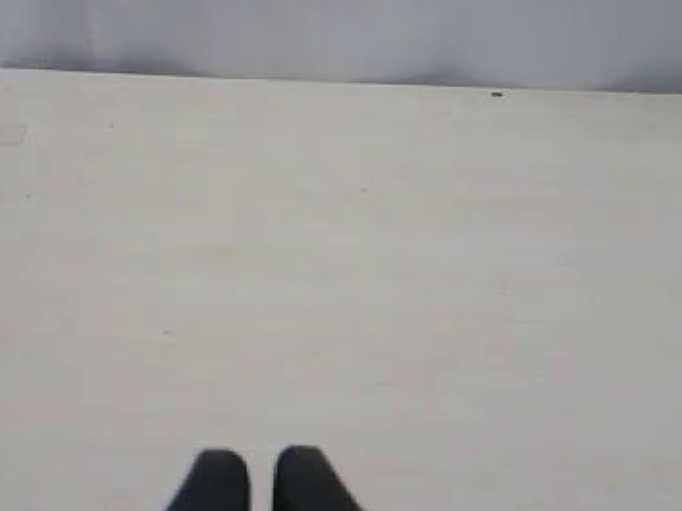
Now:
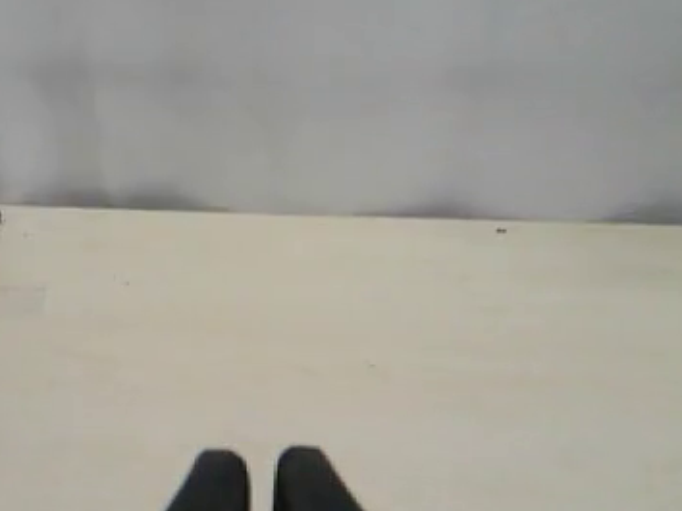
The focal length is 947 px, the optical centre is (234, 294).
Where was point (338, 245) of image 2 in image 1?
[329, 105]
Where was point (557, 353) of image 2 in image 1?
[555, 184]
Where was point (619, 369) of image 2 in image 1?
[618, 196]
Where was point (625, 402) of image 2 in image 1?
[625, 221]
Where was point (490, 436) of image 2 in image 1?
[486, 243]
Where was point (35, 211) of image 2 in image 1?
[21, 71]
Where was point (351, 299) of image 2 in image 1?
[342, 143]
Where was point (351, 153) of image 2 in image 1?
[344, 12]
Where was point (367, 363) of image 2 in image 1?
[358, 188]
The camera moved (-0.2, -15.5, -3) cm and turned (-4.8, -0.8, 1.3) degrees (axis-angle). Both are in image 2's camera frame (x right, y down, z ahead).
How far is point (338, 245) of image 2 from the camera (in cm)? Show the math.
Same point in image 1: (329, 105)
Lens distortion: small
With the camera's turn undone = (329, 105) rotated by (4.8, 0.8, -1.3) degrees = (339, 18)
Shift in y = 18 − 245 = -227 px
Pixels from centre = 18 − 294 = -276 px
Depth = (focal length × move down − pixels from centre × move ahead) ÷ shift = (947 × (-15.5) − (-276) × (-3)) ÷ (-227) = (-14678.5 − 828) ÷ (-227) = -15506.5 ÷ (-227) = 68.3 cm
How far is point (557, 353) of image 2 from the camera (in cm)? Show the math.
Same point in image 1: (555, 184)
Lens distortion: small
With the camera's turn undone = (555, 184) rotated by (4.8, 0.8, -1.3) degrees = (571, 94)
Shift in y = 94 − 353 = -259 px
Pixels from centre = 94 − 294 = -200 px
Depth = (focal length × move down − pixels from centre × move ahead) ÷ shift = (947 × (-15.5) − (-200) × (-3)) ÷ (-259) = (-14678.5 − 600) ÷ (-259) = -15278.5 ÷ (-259) = 59.0 cm
